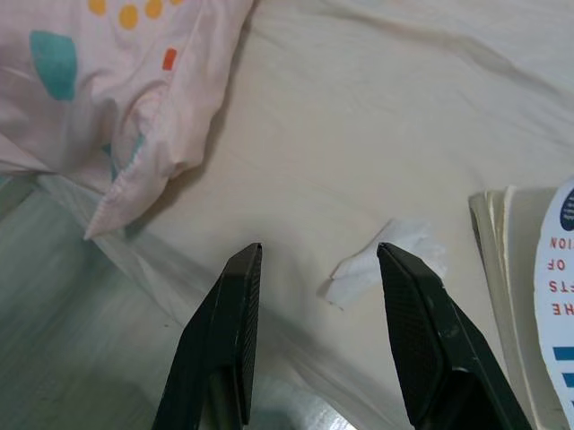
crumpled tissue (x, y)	(x=360, y=270)
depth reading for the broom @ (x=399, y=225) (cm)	Not found.
